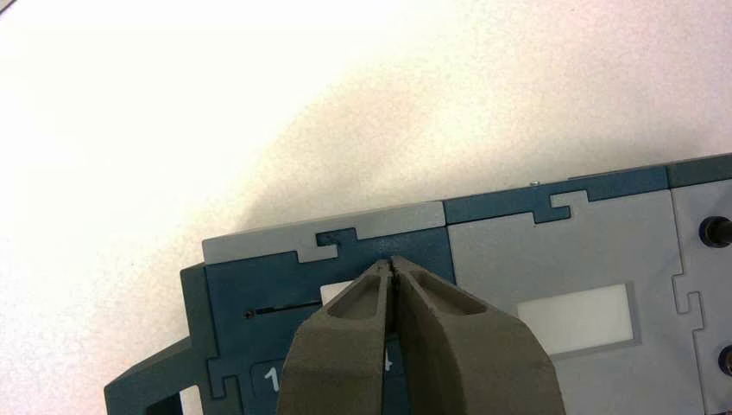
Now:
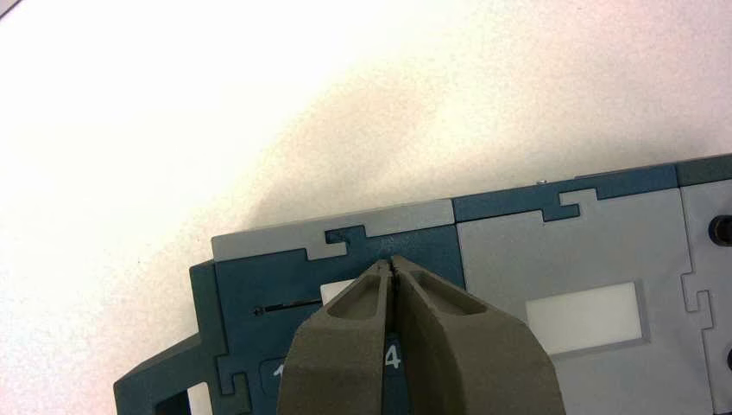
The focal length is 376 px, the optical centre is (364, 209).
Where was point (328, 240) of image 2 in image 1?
[319, 243]
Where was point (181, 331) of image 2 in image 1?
[175, 333]
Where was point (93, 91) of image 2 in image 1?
[86, 93]
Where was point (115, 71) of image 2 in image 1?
[107, 73]
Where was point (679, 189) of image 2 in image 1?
[670, 191]
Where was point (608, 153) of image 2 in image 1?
[601, 154]
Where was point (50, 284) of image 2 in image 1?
[43, 287]
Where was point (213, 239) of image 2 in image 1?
[204, 242]
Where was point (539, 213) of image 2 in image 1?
[530, 215]
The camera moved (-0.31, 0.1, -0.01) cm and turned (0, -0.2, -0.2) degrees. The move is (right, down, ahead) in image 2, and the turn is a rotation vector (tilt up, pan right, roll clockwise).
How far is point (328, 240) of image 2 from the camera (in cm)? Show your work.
Match in image 1: (319, 243)
Lens distortion: small
Corrected for the turn = (319, 243) rotated by (0, 0.2, 0.2) degrees = (320, 243)
Disparity in x = 320 - 328 = -8 px, too small to triangulate
Depth ≈ 15.1 cm
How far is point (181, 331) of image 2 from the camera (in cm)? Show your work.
Match in image 1: (175, 333)
Lens distortion: small
Corrected for the turn = (175, 333) rotated by (0, 0.2, 0.2) degrees = (176, 332)
Disparity in x = 176 - 181 = -5 px, too small to triangulate
Depth ≈ 23.2 cm
